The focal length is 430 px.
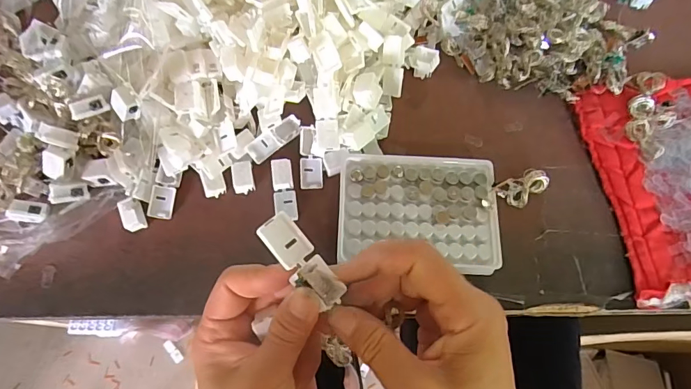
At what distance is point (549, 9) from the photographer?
0.409 m

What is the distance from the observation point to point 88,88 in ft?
1.152

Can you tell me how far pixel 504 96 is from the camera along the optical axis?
43.1 cm

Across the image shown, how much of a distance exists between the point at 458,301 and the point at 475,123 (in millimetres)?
258

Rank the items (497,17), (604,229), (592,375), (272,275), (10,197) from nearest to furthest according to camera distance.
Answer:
(272,275) → (10,197) → (604,229) → (497,17) → (592,375)

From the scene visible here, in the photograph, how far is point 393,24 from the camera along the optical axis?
41.0 centimetres

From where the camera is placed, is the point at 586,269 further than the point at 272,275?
Yes

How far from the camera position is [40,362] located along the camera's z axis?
0.974 m

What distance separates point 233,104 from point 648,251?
1.253 ft

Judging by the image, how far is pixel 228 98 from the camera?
1.271 feet

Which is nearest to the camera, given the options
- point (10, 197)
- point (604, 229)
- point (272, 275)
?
point (272, 275)

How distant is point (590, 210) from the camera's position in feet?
1.274

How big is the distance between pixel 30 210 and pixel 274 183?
0.636 ft

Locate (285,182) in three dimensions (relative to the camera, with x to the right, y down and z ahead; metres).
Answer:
(-0.053, -0.011, 0.381)

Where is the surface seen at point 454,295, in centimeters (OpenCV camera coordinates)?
(5.1, 4.8, 20.3)

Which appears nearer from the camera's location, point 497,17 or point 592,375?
point 497,17

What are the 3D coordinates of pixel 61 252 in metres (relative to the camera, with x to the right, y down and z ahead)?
(-0.236, 0.048, 0.360)

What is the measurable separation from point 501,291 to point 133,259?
0.306 m

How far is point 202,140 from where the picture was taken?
0.378 m

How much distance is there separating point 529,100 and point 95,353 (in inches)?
40.73

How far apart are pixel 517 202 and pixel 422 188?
0.094 meters

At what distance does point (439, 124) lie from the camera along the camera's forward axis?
41.8 centimetres

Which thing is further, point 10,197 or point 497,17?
point 497,17
